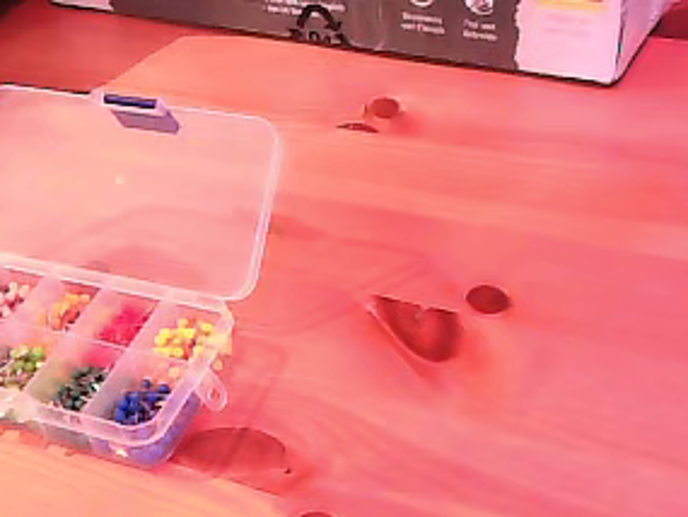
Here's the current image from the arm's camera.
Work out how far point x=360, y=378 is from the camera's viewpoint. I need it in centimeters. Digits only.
36.4
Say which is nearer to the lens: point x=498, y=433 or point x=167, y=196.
point x=498, y=433
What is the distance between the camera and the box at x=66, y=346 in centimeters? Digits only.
37.2
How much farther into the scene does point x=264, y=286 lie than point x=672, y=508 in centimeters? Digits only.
9.0
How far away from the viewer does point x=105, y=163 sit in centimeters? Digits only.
42.4
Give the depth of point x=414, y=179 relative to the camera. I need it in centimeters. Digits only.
44.3
